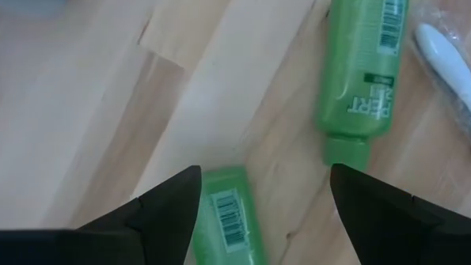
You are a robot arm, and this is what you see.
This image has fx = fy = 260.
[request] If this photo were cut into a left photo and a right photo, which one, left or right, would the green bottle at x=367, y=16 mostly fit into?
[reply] right
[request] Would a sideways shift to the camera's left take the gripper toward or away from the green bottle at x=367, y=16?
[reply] away from
